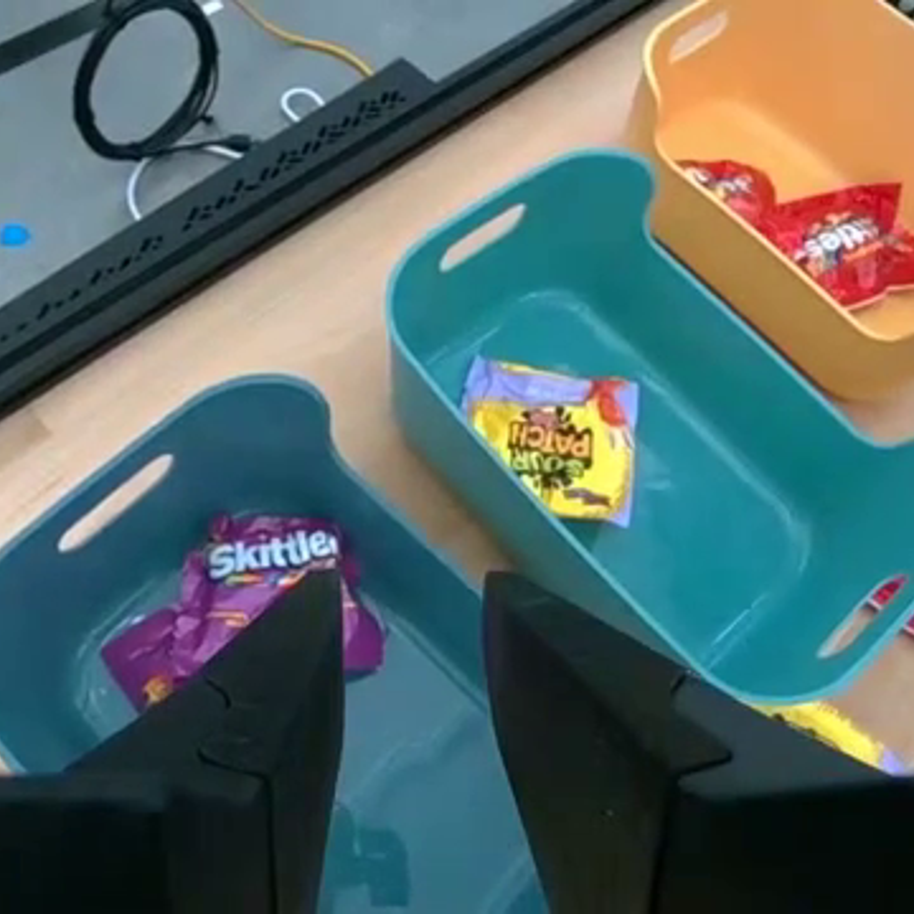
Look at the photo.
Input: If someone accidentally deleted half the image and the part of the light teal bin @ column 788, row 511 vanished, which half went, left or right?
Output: Right.
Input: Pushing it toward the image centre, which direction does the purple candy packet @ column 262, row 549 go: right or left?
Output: Right.
